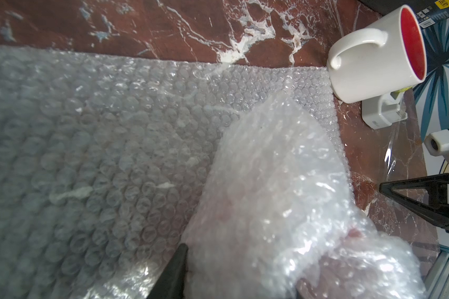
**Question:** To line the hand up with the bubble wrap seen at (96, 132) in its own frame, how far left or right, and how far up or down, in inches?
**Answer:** Move the gripper 3.2 inches left and 1.8 inches up.

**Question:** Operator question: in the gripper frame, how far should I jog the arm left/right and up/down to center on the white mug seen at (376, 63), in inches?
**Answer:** To line the gripper up with the white mug seen at (376, 63) in its own frame, it should move 7.1 inches right and 3.1 inches up.

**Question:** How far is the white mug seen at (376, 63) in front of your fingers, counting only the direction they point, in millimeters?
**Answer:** I'd say 163 millimeters.

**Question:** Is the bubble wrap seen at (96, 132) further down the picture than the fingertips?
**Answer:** No.

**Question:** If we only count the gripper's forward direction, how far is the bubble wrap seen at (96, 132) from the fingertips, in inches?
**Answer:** Approximately 1.7 inches.

